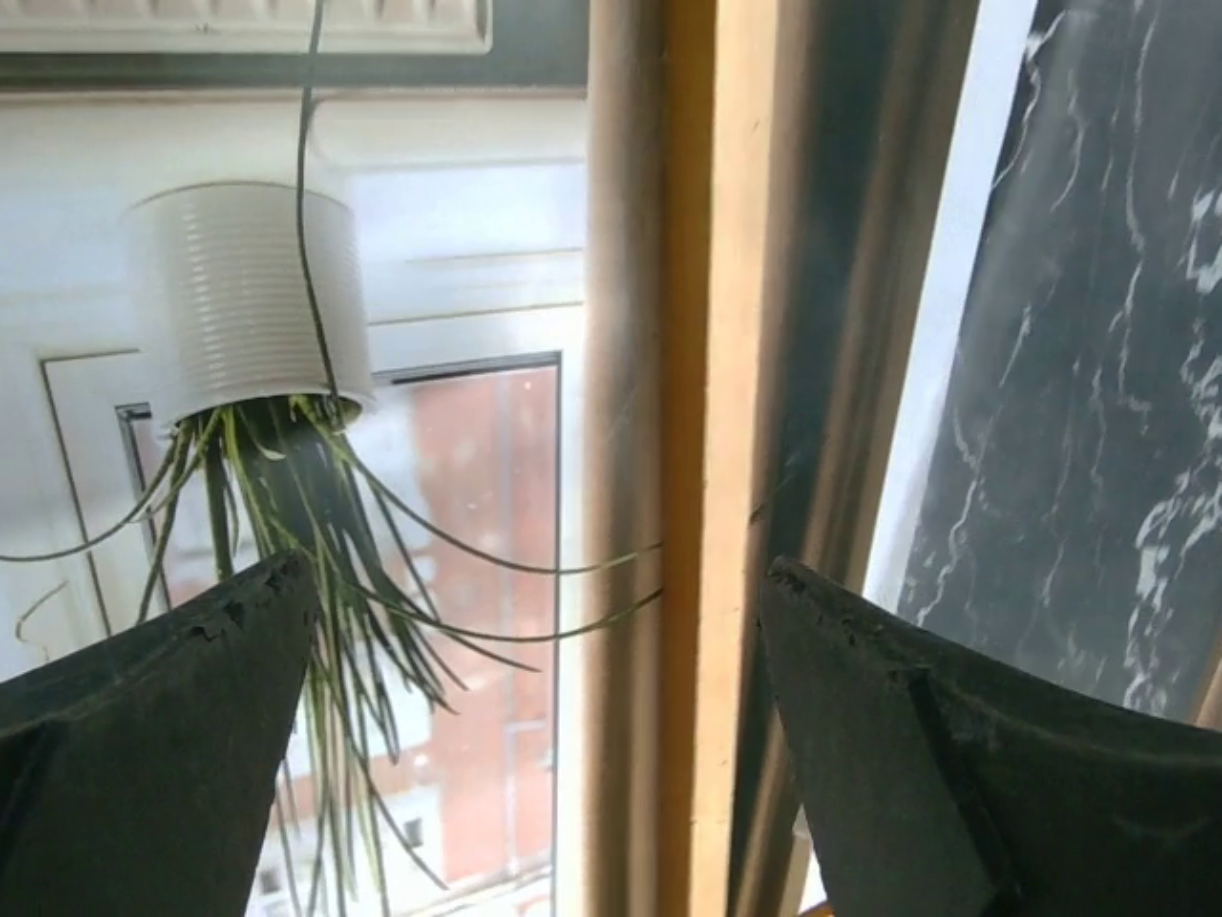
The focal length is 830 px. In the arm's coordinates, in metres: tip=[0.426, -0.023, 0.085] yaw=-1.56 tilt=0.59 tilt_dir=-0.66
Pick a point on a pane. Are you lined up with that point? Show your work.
Pane: at (457, 434)
Going straight down, the gripper lands at: (439, 444)
Gap right in the image ≈ 0.004 m
Gap up in the image ≈ 0.002 m
Image right, in the arm's axes = (cos(yaw), sin(yaw)) = (cos(-1.56), sin(-1.56)) = (0.011, -1.000)
Image up, in the arm's axes = (-sin(yaw), cos(yaw)) = (1.000, 0.011)
Move = gap right × image right + gap up × image up = 0.004 × (0.011, -1.000) + 0.002 × (1.000, 0.011) = (0.002, -0.004) m
New position = tip + move = (0.426, -0.023) + (0.002, -0.004) = (0.428, -0.027) m
Distance to move = √(0.002² + (-0.004)²) = 0.004 m
Lined up (within 0.02 m)? 0.004 < 0.02, so yes
